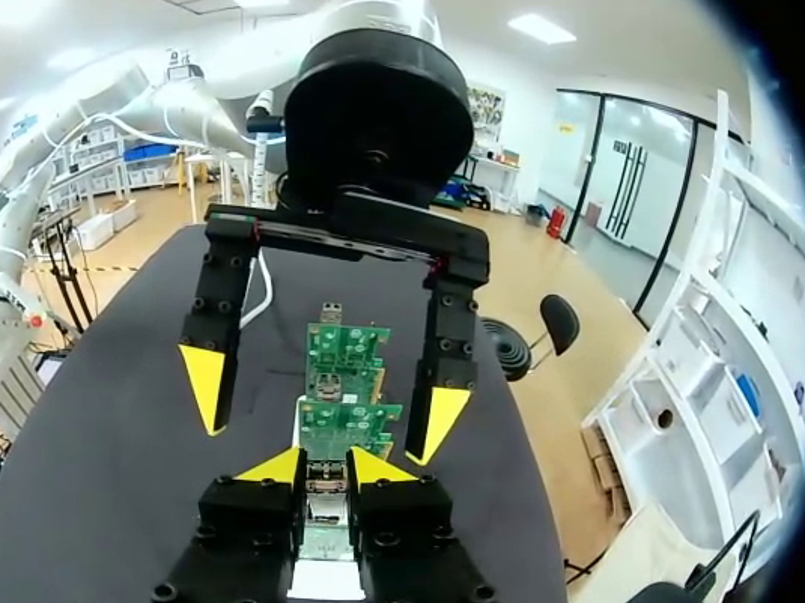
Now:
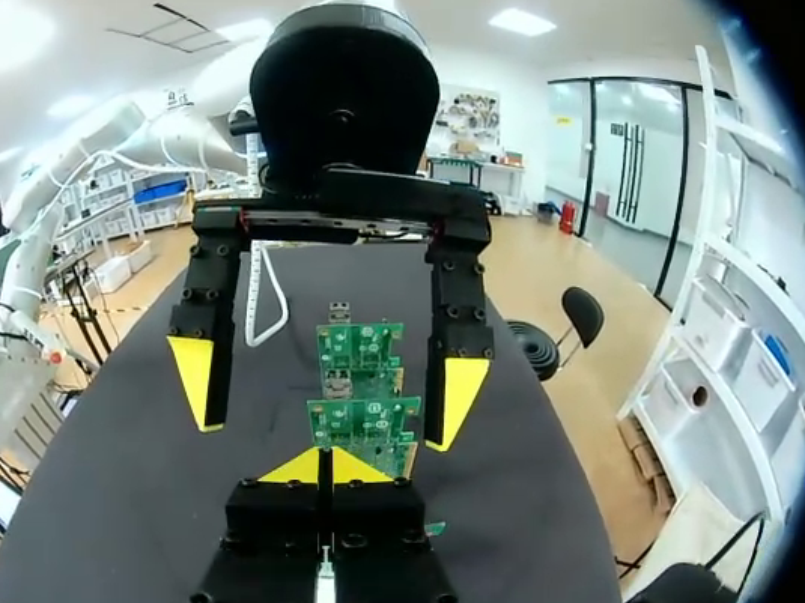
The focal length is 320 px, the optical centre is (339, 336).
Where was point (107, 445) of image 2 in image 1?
[89, 418]
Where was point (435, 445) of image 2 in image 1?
[415, 459]
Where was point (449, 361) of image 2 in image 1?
[436, 390]
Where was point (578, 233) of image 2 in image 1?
[564, 240]
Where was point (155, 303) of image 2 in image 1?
[140, 270]
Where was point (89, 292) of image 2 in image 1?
[71, 250]
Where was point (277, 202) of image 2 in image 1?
[291, 216]
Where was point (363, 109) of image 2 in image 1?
[395, 152]
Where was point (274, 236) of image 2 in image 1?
[283, 246]
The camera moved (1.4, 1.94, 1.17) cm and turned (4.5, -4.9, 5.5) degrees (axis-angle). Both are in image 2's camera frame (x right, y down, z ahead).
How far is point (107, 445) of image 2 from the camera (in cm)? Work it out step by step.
Same point in image 1: (89, 418)
Lens distortion: too large to triangulate
Depth by eye ≈ 30.7 cm
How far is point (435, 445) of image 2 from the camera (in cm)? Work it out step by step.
Same point in image 1: (415, 459)
Lens distortion: too large to triangulate
Depth by eye ≈ 11.6 cm
